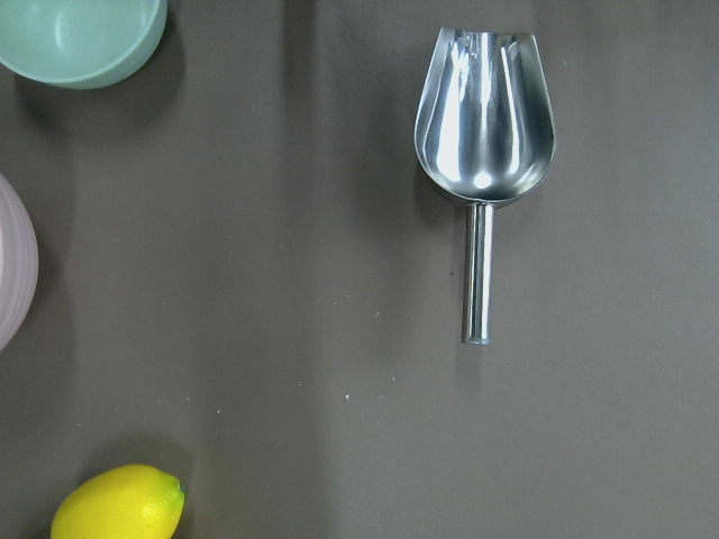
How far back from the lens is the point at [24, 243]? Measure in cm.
33.0
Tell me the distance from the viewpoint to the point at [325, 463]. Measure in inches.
15.1
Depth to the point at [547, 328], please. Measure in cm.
38.6
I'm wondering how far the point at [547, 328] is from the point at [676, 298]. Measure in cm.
9.8
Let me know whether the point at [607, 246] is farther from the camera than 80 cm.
nope
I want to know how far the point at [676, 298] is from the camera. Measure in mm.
384
